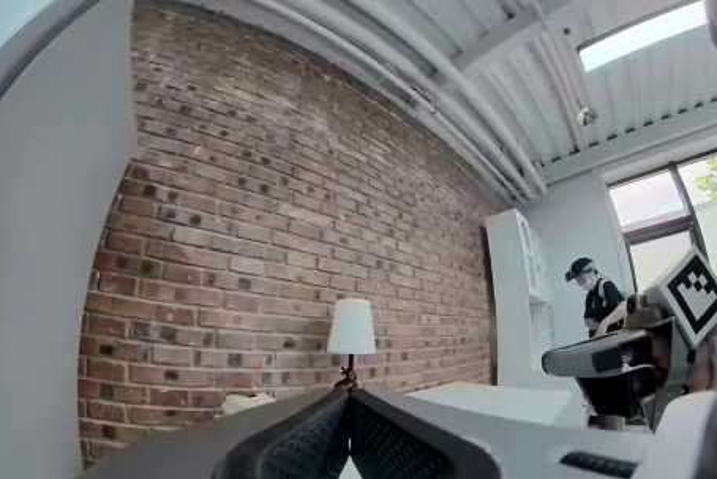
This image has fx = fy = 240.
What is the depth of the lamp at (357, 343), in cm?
75.3
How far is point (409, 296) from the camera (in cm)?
111.7
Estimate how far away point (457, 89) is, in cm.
136.7
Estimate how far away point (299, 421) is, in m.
0.079
